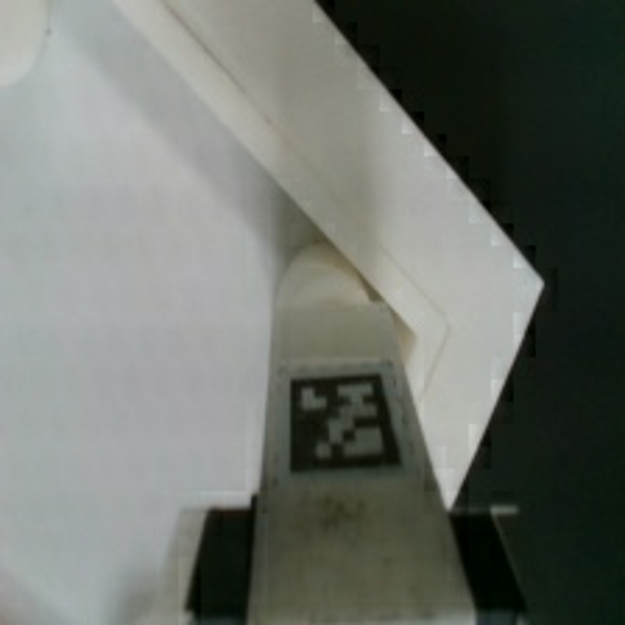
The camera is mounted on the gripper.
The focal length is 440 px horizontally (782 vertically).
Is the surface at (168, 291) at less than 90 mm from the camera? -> no
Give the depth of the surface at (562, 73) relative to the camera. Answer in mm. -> Its depth is about 147 mm.
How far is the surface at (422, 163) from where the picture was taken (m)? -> Maybe 0.120 m.
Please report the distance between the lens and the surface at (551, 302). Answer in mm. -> Roughly 160 mm from the viewpoint.
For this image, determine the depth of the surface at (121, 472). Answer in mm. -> Around 155 mm.
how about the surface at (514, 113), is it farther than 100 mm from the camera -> yes
